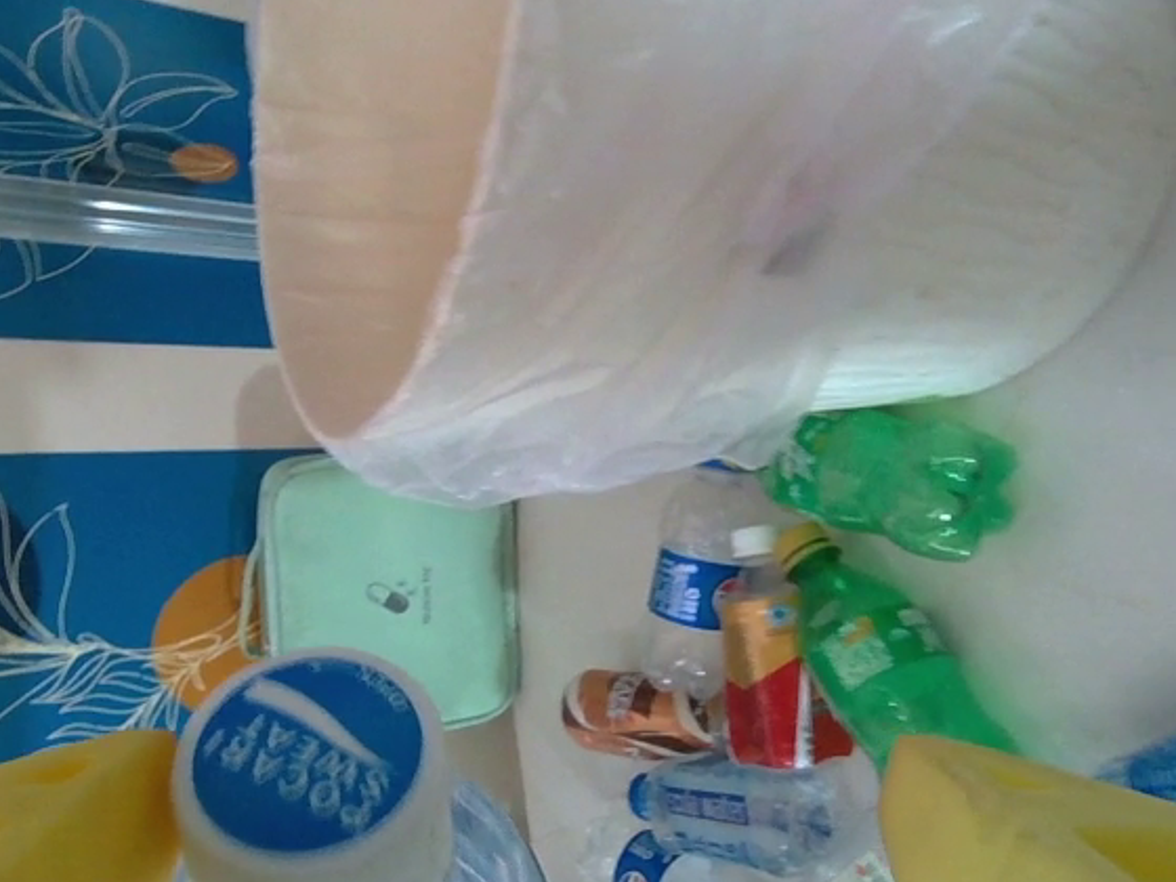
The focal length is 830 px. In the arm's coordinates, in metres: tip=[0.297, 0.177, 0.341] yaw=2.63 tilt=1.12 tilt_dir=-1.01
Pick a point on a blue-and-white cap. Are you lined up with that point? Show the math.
Blue-and-white cap: pixel (303, 784)
Spot straight below the gripper: (537, 774)
Offset right in the picture ≈ 0.001 m
Offset up in the picture ≈ 0.004 m
Picture right, in the arm's axes = (cos(yaw), sin(yaw)) = (cos(2.63), sin(2.63)) = (-0.872, 0.490)
Picture up, in the arm's axes = (-sin(yaw), cos(yaw)) = (-0.490, -0.872)
Move = offset right × picture right + offset up × picture up = 0.001 × (-0.872, 0.490) + 0.004 × (-0.490, -0.872) = (-0.003, -0.003) m
Goal = tip + move = (0.297, 0.177) + (-0.003, -0.003) = (0.294, 0.174) m
Distance to move = √((-0.003)² + (-0.003)²) = 0.004 m
Lined up (within 0.02 m)? 0.004 < 0.02, so yes
